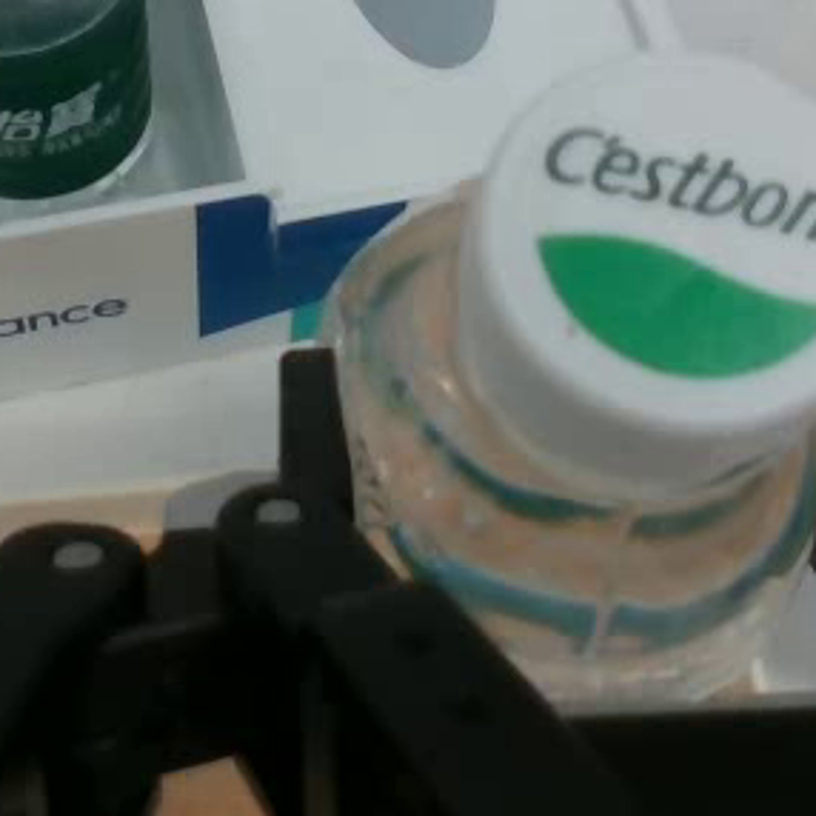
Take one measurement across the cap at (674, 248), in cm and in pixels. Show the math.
True size ≈ 3.7 cm
Edge pixels: (666, 480), (682, 58)
Size in pixels = √((682 - 666)² + (480 - 58)²) = 422 px
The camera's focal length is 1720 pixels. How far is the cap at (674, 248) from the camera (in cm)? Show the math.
Distance = focal length · true size / size in pixels = 1720 · 3.7 / 422 = 15.1 cm
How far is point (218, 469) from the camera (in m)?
0.423
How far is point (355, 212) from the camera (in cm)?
38.8
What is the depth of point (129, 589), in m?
0.136
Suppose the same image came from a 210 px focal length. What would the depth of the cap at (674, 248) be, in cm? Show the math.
Distance = focal length · true size / size in pixels = 210 · 3.7 / 422 = 1.8 cm
